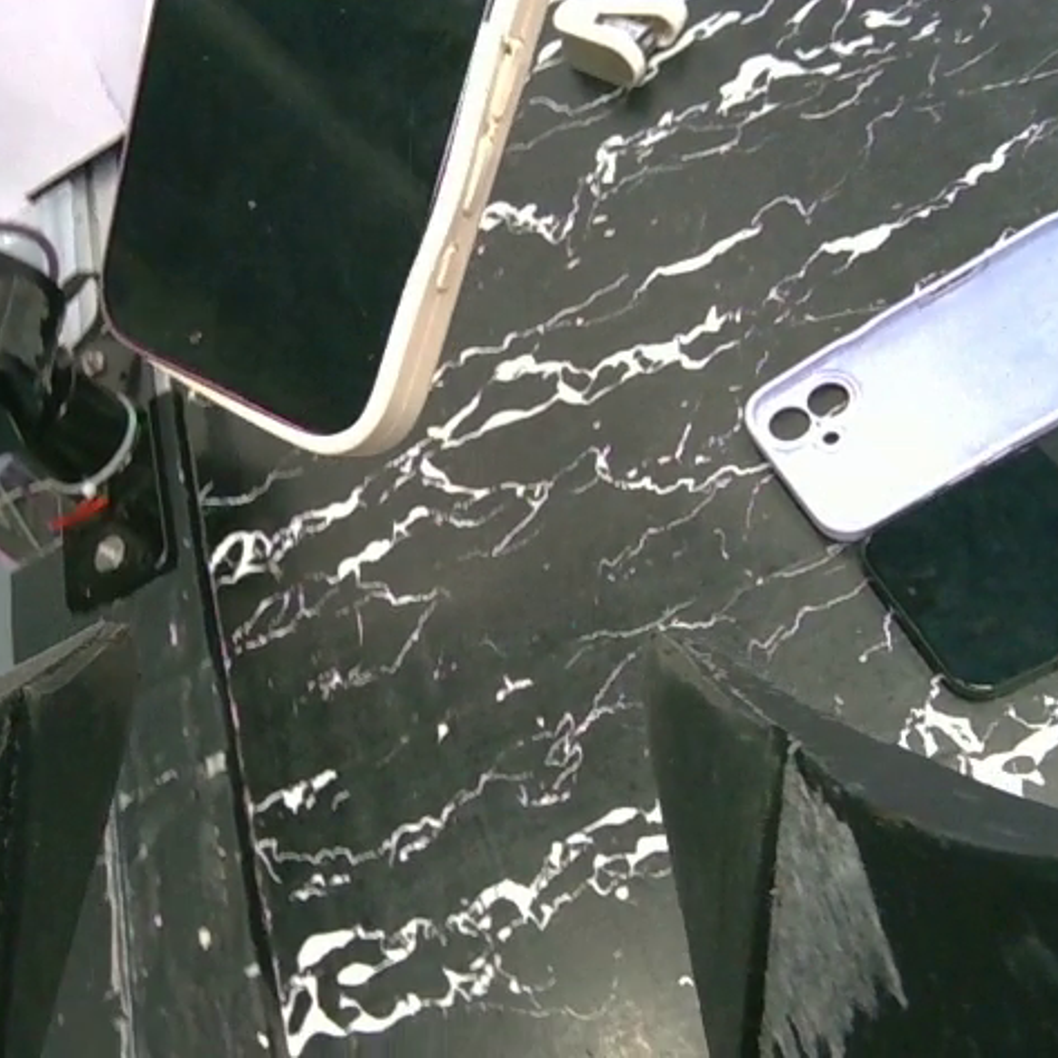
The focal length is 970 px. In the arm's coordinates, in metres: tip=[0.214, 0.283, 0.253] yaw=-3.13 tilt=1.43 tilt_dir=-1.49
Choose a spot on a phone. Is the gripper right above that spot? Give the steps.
Phone: at (325, 90)
Spot straight below the gripper: (698, 900)
Error right in the image ≈ 0.010 m (measured in the arm's xy plane; from this camera angle, the point appears left of the landing spot)
Error up in the image ≈ 0.076 m
Image right, in the arm's axes = (cos(yaw), sin(yaw)) = (cos(-3.13), sin(-3.13)) = (-1.000, -0.012)
Image up, in the arm's axes = (-sin(yaw), cos(yaw)) = (0.012, -1.000)
Move = error right × image right + error up × image up = 0.010 × (-1.000, -0.012) + 0.076 × (0.012, -1.000) = (-0.009, -0.076) m
New position = tip + move = (0.214, 0.283) + (-0.009, -0.076) = (0.205, 0.207) m
Distance to move = √((-0.009)² + (-0.076)²) = 0.077 m
Lined up (within 0.02 m)? 0.077 ≥ 0.02, so no
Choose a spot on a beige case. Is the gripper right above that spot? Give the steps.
Beige case: at (477, 168)
Spot straight below the gripper: (698, 900)
Error right in the image ≈ 0.032 m (measured in the arm's xy plane; from this camera angle, the point appears left of the landing spot)
Error up in the image ≈ 0.055 m
Image right, in the arm's axes = (cos(yaw), sin(yaw)) = (cos(-3.13), sin(-3.13)) = (-1.000, -0.012)
Image up, in the arm's axes = (-sin(yaw), cos(yaw)) = (0.012, -1.000)
Move = error right × image right + error up × image up = 0.032 × (-1.000, -0.012) + 0.055 × (0.012, -1.000) = (-0.031, -0.055) m
New position = tip + move = (0.214, 0.283) + (-0.031, -0.055) = (0.183, 0.228) m
Distance to move = √((-0.031)² + (-0.055)²) = 0.063 m
Lined up (within 0.02 m)? 0.063 ≥ 0.02, so no
